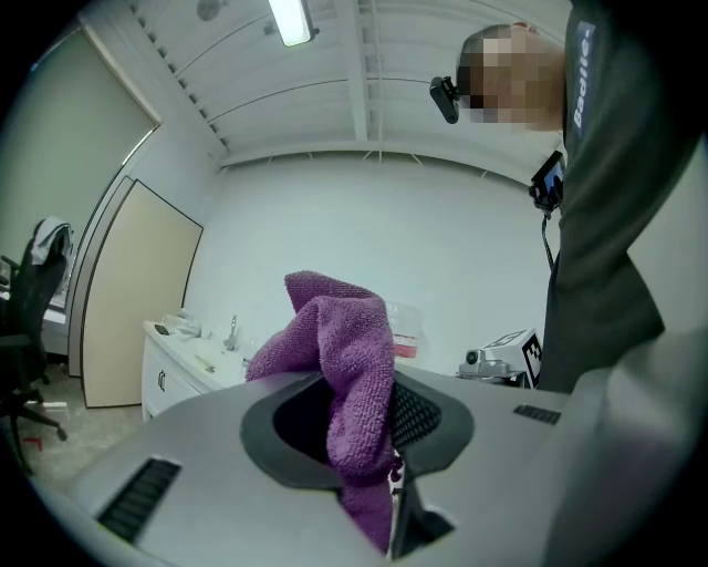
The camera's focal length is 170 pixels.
Prompt: The point at (438, 153) — depth (cm)?
Response: 117.9

Prompt: Judging from the image, how far is the point at (464, 237) from the point at (334, 176) (cm)?
Response: 126.4

Prompt: Verify: the point at (428, 346) has smaller depth from the camera than the point at (464, 237). Yes or no?
Response: yes

Prompt: Who's farther from the camera here, the point at (334, 176) or the point at (402, 236)?
Response: point at (334, 176)

